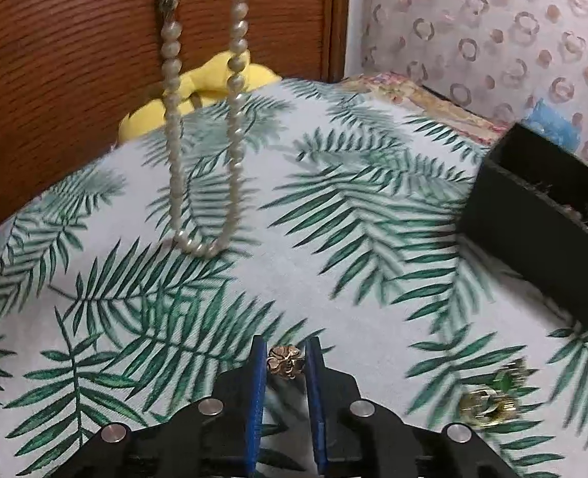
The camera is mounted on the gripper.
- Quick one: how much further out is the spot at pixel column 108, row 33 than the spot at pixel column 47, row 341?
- 46.7 cm.
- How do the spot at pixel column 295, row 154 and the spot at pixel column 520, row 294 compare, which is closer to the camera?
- The spot at pixel column 520, row 294.
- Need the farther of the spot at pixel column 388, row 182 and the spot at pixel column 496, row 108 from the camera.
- The spot at pixel column 496, row 108.
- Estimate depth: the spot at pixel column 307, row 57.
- 114.0 cm.
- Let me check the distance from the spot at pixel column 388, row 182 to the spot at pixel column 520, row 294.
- 12.6 cm.
